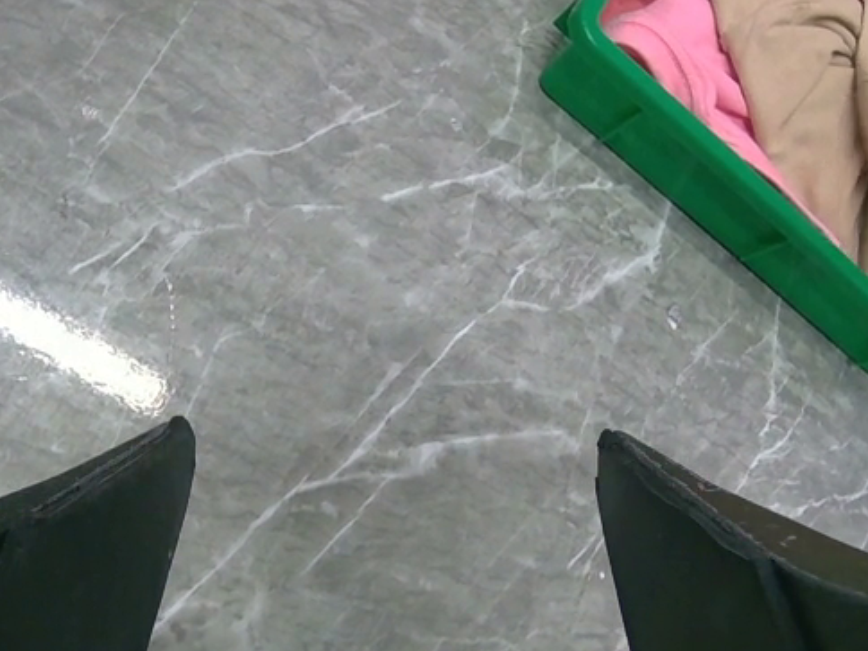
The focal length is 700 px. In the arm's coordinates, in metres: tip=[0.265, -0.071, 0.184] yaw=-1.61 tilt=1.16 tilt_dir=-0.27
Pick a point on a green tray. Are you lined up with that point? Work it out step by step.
Green tray: pixel (592, 78)
Going straight down, the gripper lands at: (221, 476)
Error right in the image ≈ 0.175 m
Error up in the image ≈ 0.220 m
Image right, in the arm's axes = (cos(yaw), sin(yaw)) = (cos(-1.61), sin(-1.61)) = (-0.039, -0.999)
Image up, in the arm's axes = (-sin(yaw), cos(yaw)) = (0.999, -0.039)
Move = error right × image right + error up × image up = 0.175 × (-0.039, -0.999) + 0.220 × (0.999, -0.039) = (0.213, -0.183) m
Goal = tip + move = (0.265, -0.071) + (0.213, -0.183) = (0.478, -0.254) m
Length of the move = √(0.213² + (-0.183)²) = 0.281 m
Lined up (within 0.02 m)? 0.281 ≥ 0.02, so no
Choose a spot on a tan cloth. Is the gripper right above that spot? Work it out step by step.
Tan cloth: pixel (788, 6)
Going straight down, the gripper lands at: (221, 476)
Error right in the image ≈ 0.287 m
Error up in the image ≈ 0.278 m
Image right, in the arm's axes = (cos(yaw), sin(yaw)) = (cos(-1.61), sin(-1.61)) = (-0.039, -0.999)
Image up, in the arm's axes = (-sin(yaw), cos(yaw)) = (0.999, -0.039)
Move = error right × image right + error up × image up = 0.287 × (-0.039, -0.999) + 0.278 × (0.999, -0.039) = (0.267, -0.298) m
Goal = tip + move = (0.265, -0.071) + (0.267, -0.298) = (0.532, -0.369) m
Length of the move = √(0.267² + (-0.298)²) = 0.400 m
Lined up (within 0.02 m)? 0.400 ≥ 0.02, so no
